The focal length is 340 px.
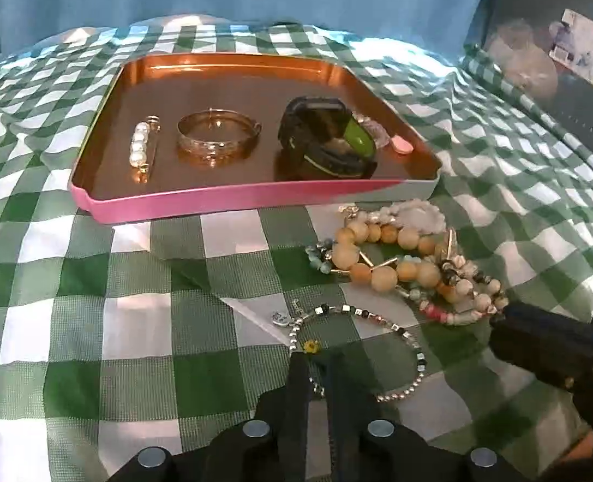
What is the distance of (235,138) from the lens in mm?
244

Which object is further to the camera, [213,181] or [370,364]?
[213,181]

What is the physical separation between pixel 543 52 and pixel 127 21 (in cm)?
72.5

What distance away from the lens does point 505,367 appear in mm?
141

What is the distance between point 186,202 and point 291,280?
70 millimetres

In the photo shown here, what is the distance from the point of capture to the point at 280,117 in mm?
281

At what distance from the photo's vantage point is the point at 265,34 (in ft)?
1.520

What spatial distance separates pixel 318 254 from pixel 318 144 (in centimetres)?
7.2

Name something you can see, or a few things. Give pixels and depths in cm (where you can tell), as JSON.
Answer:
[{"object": "pearl pin", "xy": [141, 150], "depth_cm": 20.3}, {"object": "thin silver bead bracelet", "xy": [367, 314]}, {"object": "gold bangle", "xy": [217, 140]}, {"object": "pink-rimmed copper tray", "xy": [231, 194], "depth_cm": 17.8}]

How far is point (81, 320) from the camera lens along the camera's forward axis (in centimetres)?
12.5

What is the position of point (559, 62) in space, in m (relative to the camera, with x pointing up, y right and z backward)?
(0.332, 0.451, -0.390)

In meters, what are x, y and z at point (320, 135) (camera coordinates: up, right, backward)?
(0.072, 0.016, -0.221)

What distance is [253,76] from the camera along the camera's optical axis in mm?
345

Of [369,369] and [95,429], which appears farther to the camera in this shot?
[369,369]

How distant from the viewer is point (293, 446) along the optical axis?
7.1 centimetres

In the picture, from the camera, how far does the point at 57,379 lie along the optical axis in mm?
105

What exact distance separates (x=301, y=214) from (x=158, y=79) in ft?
0.843

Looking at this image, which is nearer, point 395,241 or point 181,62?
point 395,241
